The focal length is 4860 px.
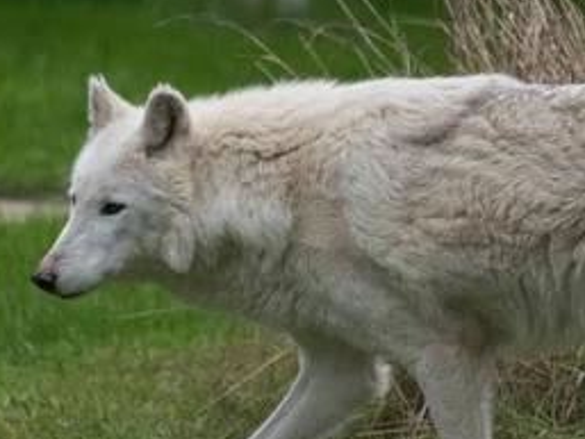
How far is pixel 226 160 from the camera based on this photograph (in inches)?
531

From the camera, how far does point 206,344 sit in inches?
756

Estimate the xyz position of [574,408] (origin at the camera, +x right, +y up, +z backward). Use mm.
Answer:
(906, -607, -15575)

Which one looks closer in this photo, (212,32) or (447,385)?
(447,385)

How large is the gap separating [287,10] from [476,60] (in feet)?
57.6

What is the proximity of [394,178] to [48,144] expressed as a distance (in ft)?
47.2

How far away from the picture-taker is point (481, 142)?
42.5ft

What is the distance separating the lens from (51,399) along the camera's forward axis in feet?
57.8

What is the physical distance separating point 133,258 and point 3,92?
55.1 ft

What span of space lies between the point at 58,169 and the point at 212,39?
8.44 m

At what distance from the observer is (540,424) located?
15538 mm

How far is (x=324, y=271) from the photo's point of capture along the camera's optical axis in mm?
13016

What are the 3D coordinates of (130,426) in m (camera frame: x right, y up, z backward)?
(-0.57, -0.73, -17.03)

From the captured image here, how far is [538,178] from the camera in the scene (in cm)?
1265

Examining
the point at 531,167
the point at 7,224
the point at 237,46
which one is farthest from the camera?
the point at 237,46

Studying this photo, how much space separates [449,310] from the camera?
1292cm

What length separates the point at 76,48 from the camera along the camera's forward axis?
3348 cm

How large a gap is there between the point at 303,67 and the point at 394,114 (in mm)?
11531

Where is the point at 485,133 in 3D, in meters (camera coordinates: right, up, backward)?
(0.52, 0.23, -13.00)

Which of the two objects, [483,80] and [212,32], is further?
[212,32]

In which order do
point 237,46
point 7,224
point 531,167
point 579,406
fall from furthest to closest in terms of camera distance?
point 237,46 > point 7,224 > point 579,406 > point 531,167

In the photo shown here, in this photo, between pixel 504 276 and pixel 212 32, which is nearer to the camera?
pixel 504 276

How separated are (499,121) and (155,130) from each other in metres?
1.02
